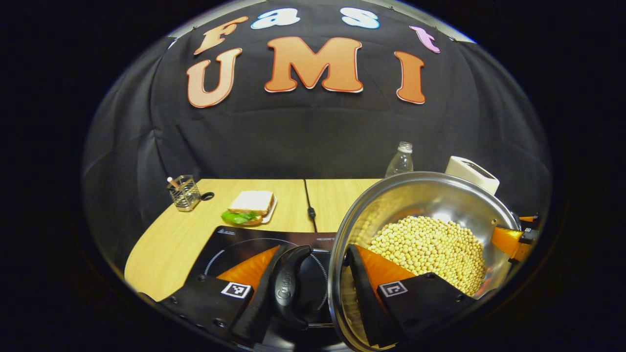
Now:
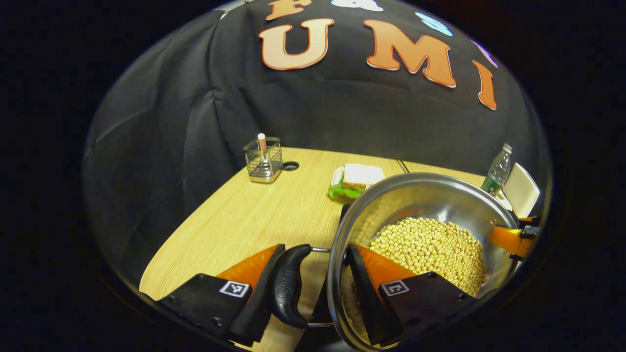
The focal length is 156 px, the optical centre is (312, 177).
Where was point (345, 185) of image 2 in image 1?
[229, 211]
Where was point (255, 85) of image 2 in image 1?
[185, 123]
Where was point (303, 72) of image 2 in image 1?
[217, 108]
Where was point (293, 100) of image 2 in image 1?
[213, 135]
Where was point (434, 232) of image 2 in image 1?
moved
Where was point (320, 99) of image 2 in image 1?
[232, 131]
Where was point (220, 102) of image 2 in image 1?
[160, 140]
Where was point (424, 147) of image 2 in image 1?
[337, 162]
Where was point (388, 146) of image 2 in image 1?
[298, 166]
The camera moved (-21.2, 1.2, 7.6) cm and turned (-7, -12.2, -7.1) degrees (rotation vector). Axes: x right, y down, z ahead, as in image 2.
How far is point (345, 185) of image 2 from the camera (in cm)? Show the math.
Same point in image 1: (229, 211)
Lens distortion: too large to triangulate
Depth by eye ≈ 34.1 cm
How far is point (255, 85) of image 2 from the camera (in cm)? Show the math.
Same point in image 1: (185, 123)
Lens distortion: too large to triangulate
Depth by eye ≈ 53.9 cm
